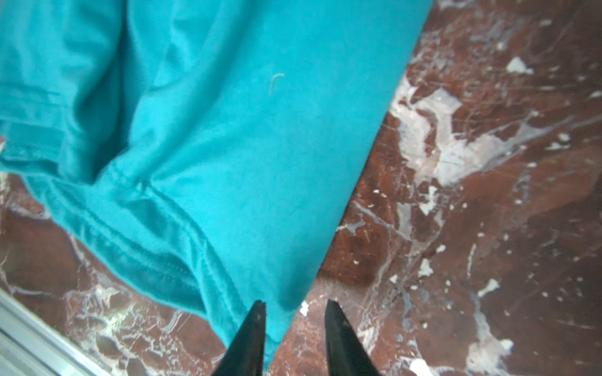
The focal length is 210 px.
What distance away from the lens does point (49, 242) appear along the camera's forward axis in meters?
0.162

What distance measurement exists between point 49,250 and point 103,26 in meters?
0.166

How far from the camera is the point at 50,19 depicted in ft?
0.345

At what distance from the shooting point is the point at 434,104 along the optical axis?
0.091 metres

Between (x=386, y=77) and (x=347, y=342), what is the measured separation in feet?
0.321

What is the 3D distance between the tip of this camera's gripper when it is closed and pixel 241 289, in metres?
0.039

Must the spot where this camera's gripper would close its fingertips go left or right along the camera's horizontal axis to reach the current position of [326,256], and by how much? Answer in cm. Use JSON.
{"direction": "right", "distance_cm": 1.9}

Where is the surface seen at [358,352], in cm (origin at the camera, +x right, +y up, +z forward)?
(2.0, -4.7, 6.4)

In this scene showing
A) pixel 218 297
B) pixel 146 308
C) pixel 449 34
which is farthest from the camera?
pixel 146 308

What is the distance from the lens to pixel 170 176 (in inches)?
4.47

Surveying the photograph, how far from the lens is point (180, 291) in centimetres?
12.7

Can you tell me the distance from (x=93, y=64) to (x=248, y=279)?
127 mm

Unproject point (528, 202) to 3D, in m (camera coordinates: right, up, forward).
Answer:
(0.100, -0.006, 0.090)

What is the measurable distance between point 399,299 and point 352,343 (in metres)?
0.056

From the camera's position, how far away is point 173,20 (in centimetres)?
9.7

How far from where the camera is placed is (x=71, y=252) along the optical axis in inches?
6.23

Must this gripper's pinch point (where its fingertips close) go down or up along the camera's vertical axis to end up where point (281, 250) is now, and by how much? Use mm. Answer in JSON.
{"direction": "up", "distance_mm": 19}

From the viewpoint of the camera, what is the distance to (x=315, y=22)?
90mm

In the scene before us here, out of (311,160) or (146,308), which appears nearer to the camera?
(311,160)

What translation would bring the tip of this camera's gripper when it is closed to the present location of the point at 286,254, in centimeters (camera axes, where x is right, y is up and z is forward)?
(-0.3, 1.7, 1.9)

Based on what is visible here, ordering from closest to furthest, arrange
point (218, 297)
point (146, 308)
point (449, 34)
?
point (449, 34), point (218, 297), point (146, 308)

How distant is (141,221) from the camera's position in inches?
4.60

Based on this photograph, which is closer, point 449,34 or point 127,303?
point 449,34

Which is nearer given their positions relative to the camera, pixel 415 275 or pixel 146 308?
pixel 415 275

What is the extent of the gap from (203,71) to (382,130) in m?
0.084

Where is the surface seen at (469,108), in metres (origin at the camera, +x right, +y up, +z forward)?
(0.074, 0.032, 0.089)

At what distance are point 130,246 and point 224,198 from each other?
0.076m
